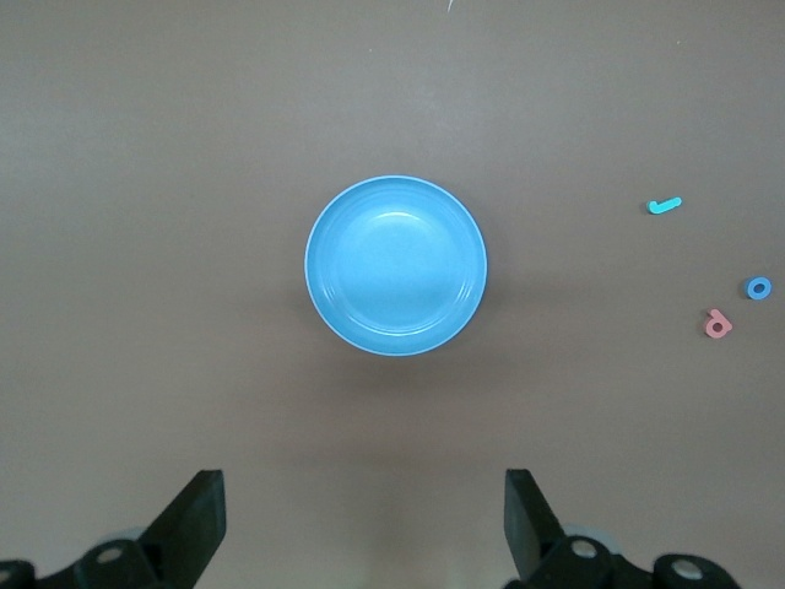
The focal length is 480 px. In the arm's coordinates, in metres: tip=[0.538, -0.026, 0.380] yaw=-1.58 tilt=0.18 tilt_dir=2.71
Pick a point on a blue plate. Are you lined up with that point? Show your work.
Blue plate: pixel (396, 263)
Going straight down, the gripper lands at: (412, 269)
Error right in the picture ≈ -0.017 m
Error up in the picture ≈ 0.007 m
Picture right, in the arm's axes = (cos(yaw), sin(yaw)) = (cos(-1.58), sin(-1.58)) = (-0.009, -1.000)
Picture up, in the arm's axes = (-sin(yaw), cos(yaw)) = (1.000, -0.009)
Move = error right × picture right + error up × picture up = -0.017 × (-0.009, -1.000) + 0.007 × (1.000, -0.009) = (0.007, 0.017) m
Goal = tip + move = (0.538, -0.026) + (0.007, 0.017) = (0.545, -0.009) m
Length of the move = √(0.007² + 0.017²) = 0.018 m
Lined up (within 0.02 m)? 0.018 < 0.02, so yes
